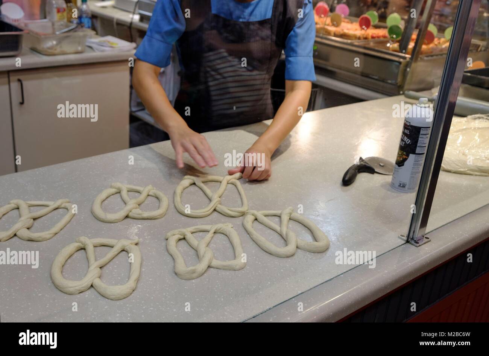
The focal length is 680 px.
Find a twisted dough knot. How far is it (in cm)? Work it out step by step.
Position in the image: (97, 266)
Edges: (50, 271), (140, 264)
Apparent span = sqrt((140 - 50)**2 + (271 - 264)**2) = 90 px
Physical span ~ 20.2 cm
Depth = focal length * physical span / apparent span = 680 * 20.2 / 90 = 152.6 cm
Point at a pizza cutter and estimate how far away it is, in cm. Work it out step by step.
Position in the image: (368, 168)
Edges: (342, 175), (392, 162)
Apparent span = sqrt((392 - 342)**2 + (175 - 162)**2) = 52 px
Physical span ~ 15.4 cm
Depth = focal length * physical span / apparent span = 680 * 15.4 / 52 = 201.4 cm
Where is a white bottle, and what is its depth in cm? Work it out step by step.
Position in the image: (412, 146)
Edges: (402, 190), (424, 98)
Apparent span = sqrt((424 - 402)**2 + (190 - 98)**2) = 95 px
Physical span ~ 26.3 cm
Depth = focal length * physical span / apparent span = 680 * 26.3 / 95 = 188.3 cm
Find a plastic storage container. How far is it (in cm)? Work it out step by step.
Position in the image: (55, 41)
Edges: (27, 35), (85, 42)
Apparent span = sqrt((85 - 27)**2 + (42 - 35)**2) = 58 px
Physical span ~ 22.6 cm
Depth = focal length * physical span / apparent span = 680 * 22.6 / 58 = 265.0 cm
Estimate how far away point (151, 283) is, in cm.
153.4
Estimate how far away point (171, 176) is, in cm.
191.5
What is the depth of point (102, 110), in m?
2.349
